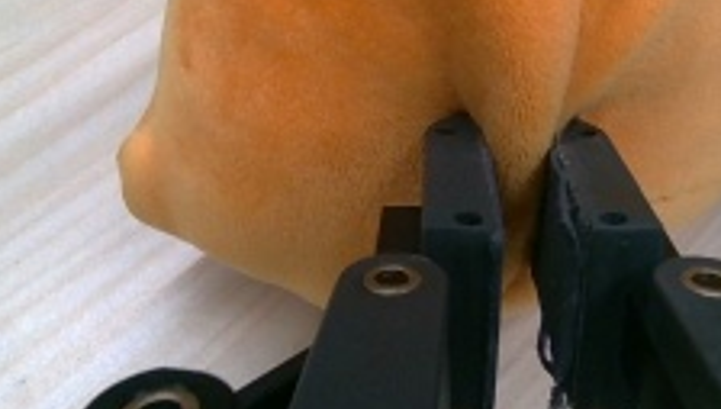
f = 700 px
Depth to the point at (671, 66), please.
Approx. 9.8 centimetres
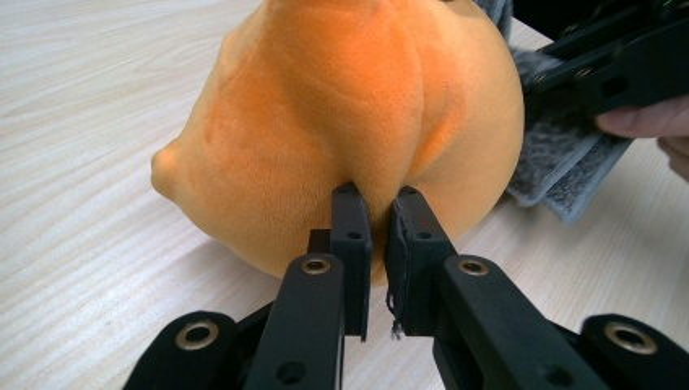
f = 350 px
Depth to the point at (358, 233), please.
Approx. 7.9 centimetres
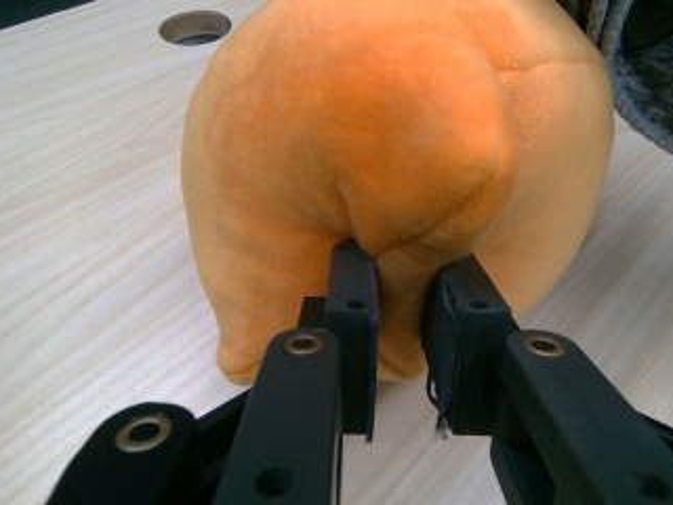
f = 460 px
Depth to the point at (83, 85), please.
Approx. 28.4 centimetres
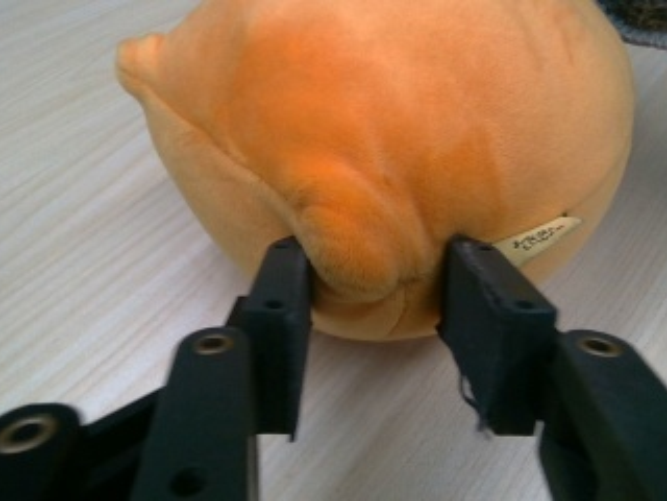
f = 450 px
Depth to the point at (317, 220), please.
Approx. 8.8 centimetres
